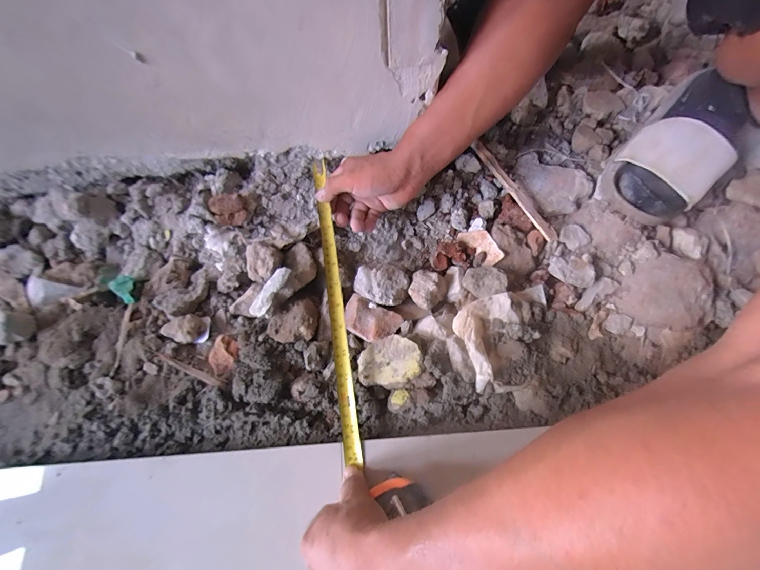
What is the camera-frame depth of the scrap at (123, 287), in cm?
41.1
